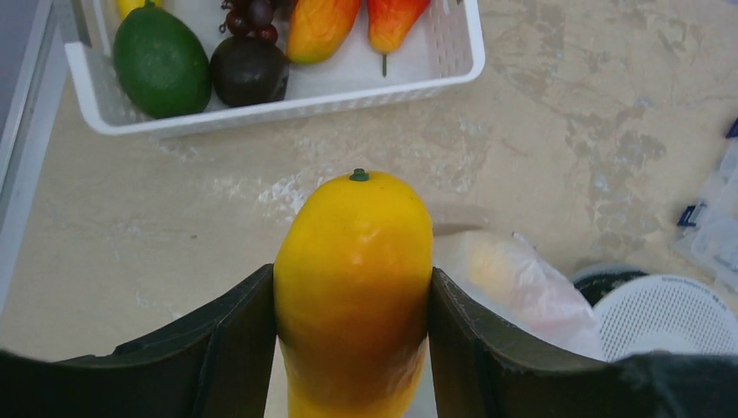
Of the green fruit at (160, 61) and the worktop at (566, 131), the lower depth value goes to the green fruit.
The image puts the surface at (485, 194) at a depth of 15 in.
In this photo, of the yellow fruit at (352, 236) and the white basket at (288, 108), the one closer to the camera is the yellow fruit.
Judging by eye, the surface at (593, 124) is 16 in from the camera.
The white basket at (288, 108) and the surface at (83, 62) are 5 in apart.
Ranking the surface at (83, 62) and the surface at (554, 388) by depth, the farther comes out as the surface at (83, 62).
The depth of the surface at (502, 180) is 15 in.
